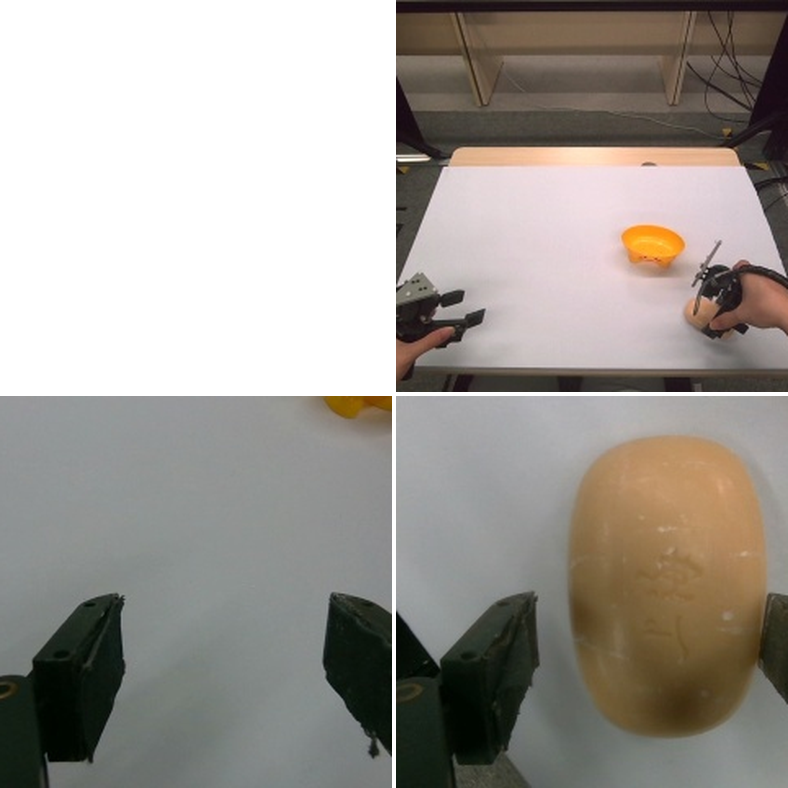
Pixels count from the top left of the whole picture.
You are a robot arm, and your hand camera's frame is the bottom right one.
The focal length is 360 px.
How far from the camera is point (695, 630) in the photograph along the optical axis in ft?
0.319

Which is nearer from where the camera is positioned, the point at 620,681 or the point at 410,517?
the point at 620,681

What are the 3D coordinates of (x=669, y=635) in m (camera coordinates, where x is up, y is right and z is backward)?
(-0.012, 0.022, -0.098)

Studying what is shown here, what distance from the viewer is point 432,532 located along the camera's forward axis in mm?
125

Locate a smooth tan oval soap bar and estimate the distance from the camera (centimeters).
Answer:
(667, 581), 9.5 centimeters

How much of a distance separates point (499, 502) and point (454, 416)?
2.9 centimetres

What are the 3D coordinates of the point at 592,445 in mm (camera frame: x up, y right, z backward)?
(46, 0, -110)

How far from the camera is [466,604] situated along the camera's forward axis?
5.16 inches

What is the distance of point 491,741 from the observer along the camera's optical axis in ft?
0.231

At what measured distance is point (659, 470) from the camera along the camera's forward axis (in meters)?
0.095

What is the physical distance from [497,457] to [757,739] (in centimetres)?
13.6

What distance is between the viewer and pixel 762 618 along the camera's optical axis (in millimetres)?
87

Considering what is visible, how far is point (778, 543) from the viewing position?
0.361 ft

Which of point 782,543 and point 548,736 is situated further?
point 548,736

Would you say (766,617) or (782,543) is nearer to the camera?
(766,617)

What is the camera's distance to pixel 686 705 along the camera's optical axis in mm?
103

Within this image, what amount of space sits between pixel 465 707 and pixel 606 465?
0.072m
